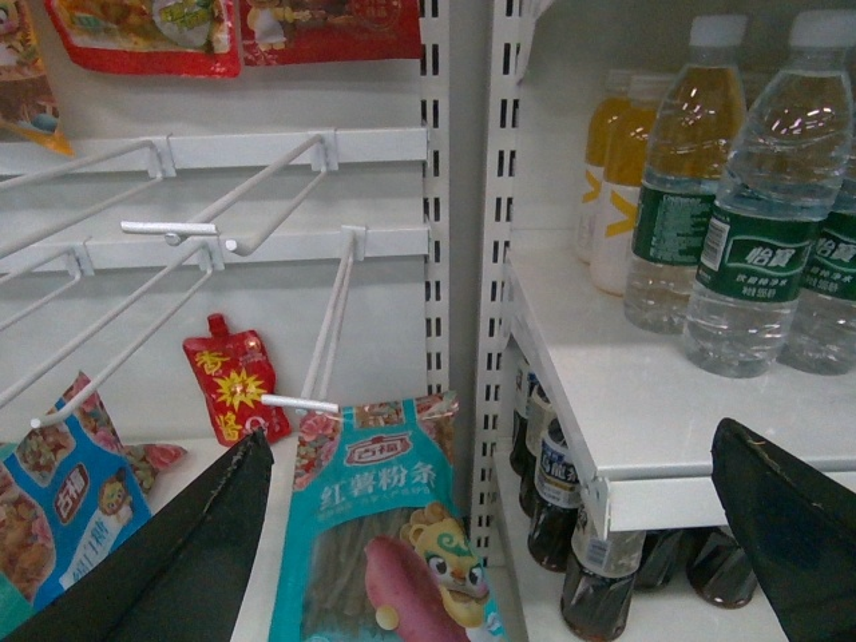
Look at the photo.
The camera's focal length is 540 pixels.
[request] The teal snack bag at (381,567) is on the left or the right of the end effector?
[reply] left
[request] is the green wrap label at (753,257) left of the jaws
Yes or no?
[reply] no
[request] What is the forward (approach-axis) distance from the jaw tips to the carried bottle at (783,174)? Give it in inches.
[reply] 9.5 inches
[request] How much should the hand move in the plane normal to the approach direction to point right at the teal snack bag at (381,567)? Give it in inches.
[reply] left 2.2 inches / down 13.2 inches
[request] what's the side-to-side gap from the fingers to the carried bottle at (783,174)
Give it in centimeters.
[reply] right 19.2 centimeters
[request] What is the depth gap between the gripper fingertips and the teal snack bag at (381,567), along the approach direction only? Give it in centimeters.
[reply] 22.2 centimeters
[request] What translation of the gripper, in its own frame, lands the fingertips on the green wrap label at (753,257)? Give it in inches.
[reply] right 7.4 inches / down 2.2 inches / forward 9.3 inches
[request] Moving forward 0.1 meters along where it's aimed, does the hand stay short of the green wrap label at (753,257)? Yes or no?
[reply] yes
